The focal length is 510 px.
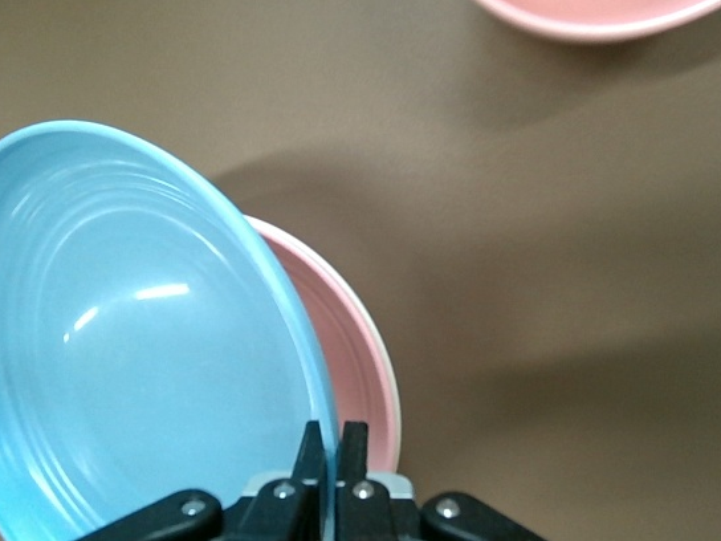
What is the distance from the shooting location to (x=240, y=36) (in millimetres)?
255

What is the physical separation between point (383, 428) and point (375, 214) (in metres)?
0.100

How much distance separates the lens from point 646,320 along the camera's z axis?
21.7 centimetres

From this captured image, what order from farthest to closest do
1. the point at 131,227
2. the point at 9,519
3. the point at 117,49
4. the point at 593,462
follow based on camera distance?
the point at 117,49, the point at 593,462, the point at 9,519, the point at 131,227

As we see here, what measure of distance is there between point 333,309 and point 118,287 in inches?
3.79

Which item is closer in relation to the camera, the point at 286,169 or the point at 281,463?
the point at 281,463

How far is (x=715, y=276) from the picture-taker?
0.207 metres

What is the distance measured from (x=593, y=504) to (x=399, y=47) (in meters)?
0.228

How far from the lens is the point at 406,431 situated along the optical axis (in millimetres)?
257

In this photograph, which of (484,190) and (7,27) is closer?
(484,190)

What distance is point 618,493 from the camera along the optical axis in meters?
0.231

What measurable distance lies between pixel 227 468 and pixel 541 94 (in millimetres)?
193

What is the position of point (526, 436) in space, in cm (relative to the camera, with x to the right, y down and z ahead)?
(7.9, 7.8, 24.0)

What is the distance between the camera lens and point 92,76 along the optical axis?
28.4 centimetres

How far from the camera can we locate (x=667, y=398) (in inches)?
8.62

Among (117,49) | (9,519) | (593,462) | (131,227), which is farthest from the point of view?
(117,49)

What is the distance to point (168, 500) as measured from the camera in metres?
0.113

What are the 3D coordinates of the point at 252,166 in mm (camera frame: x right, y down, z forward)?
(-55, -53, 263)

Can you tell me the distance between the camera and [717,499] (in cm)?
21.8

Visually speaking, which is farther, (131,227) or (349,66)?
(349,66)

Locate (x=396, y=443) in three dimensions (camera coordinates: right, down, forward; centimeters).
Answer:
(1.7, 7.8, 23.1)

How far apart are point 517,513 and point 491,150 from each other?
0.569 ft

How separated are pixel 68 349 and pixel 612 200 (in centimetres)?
22.1
